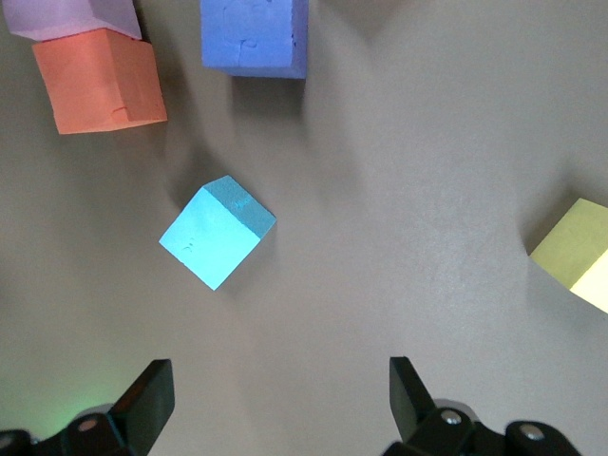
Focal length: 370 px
Is the gripper's aim off the light blue block located at <222, 223> by no more than 4 centimeters? no
left or right for the lilac block located at <36, 19> left
Which way, and how far, should the hand shift sideways to be centered on the orange block located at <100, 76>? 13.3 centimeters to the left
Along the gripper's own up/down axis, how far is the orange block located at <100, 76> from the gripper's pointing line? 15.6 centimeters up
For pointing straight at the lilac block located at <36, 19>, is the needed shift up or down in the camera frame? up
At what distance from the camera does the orange block located at <100, 76> appear? 25.6 centimeters
Along the gripper's pointing direction, would the lilac block located at <36, 19> lie beyond a 4.1 centimeters advance? yes
